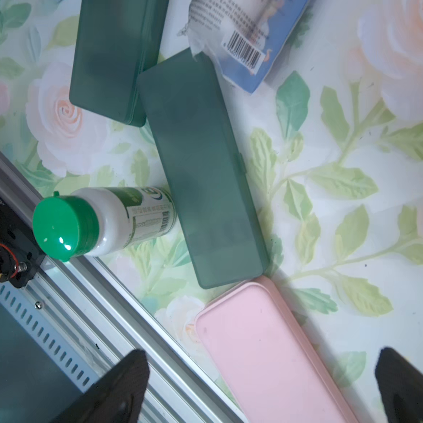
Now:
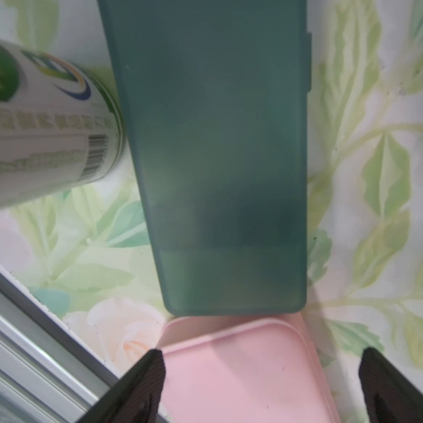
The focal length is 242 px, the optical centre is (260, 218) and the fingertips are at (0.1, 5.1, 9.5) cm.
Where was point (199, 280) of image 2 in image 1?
[213, 268]
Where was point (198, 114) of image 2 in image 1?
[201, 193]
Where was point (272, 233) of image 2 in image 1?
[240, 236]
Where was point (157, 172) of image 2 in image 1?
[189, 219]
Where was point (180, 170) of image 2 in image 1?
[197, 217]
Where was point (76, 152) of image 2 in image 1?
[158, 218]
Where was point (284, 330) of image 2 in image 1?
[258, 288]
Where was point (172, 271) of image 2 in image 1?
[201, 265]
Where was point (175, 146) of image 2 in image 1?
[194, 208]
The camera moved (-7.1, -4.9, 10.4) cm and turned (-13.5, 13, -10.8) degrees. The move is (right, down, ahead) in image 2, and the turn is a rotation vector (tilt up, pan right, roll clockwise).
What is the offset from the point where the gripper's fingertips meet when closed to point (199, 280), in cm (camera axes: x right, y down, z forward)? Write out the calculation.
Same point in image 1: (213, 268)
Lens distortion: small
With the camera's turn undone = (213, 268) rotated by (13.5, -13, 10.8) degrees = (150, 196)
Disparity in y = 196 - 280 = -84 px
Pixels from centre = 196 - 218 = -22 px
Depth = (focal length * move down - pixels from centre * move ahead) / disparity = (242 * (-4.9) - (-22) * 10.4) / (-84) = (-1185.8 - (-228.8)) / (-84) = -957 / (-84) = 11.4 cm
Right of the camera ~ -2.9 cm
Down from the camera ~ 2.7 cm
From the fingertips = (right, down, depth) - fingertips = (-2.9, 2.7, 11.4) - (0.1, 5.1, 9.5) = (-3.0, -2.4, 1.9) cm
Is that point where the fingertips would close? no
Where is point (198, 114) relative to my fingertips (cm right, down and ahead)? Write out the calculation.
Same point in image 1: (201, 193)
Lens distortion: small
With the camera's turn undone = (201, 193) rotated by (13.5, -13, 10.8) degrees = (145, 110)
Disparity in x = 145 - 198 = -53 px
Pixels from centre = 145 - 260 = -115 px
Depth = (focal length * move right - pixels from centre * move ahead) / disparity = (242 * (-7.1) - (-115) * 10.4) / (-53) = (-1718.2 - (-1196)) / (-53) = -522.2 / (-53) = 9.9 cm
Right of the camera ~ -2.5 cm
Down from the camera ~ -3.9 cm
From the fingertips = (right, down, depth) - fingertips = (-2.5, -3.9, 9.9) - (0.1, 5.1, 9.5) = (-2.6, -9.0, 0.4) cm
Is that point where the fingertips would close? no
